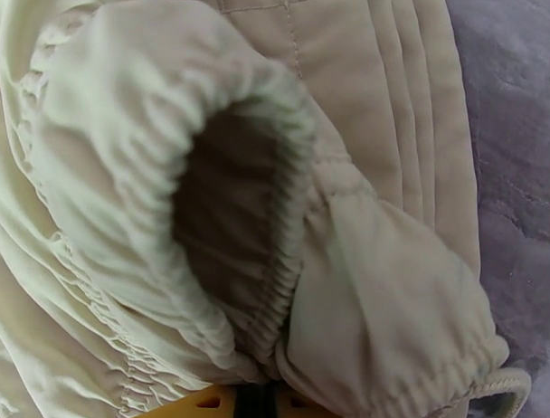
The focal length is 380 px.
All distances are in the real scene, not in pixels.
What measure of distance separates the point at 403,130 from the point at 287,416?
2.56 inches

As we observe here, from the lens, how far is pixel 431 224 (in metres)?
0.081

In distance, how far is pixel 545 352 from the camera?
0.238 ft

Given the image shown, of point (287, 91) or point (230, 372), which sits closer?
point (287, 91)

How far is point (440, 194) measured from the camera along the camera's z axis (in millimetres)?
80

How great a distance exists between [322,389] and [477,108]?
0.068m

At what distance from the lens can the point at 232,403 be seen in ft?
0.244

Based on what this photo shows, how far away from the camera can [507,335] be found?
0.077m

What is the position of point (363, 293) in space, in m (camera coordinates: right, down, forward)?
(0.015, 0.015, 0.064)

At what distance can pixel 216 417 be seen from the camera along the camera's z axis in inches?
2.70

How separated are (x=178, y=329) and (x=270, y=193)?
0.036 metres

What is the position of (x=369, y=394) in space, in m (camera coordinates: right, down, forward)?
(0.018, 0.034, 0.062)

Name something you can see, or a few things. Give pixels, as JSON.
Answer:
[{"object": "cord", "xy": [520, 385]}]

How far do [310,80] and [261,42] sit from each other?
0.015m

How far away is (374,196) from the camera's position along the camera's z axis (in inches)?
2.84

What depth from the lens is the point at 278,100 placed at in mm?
62
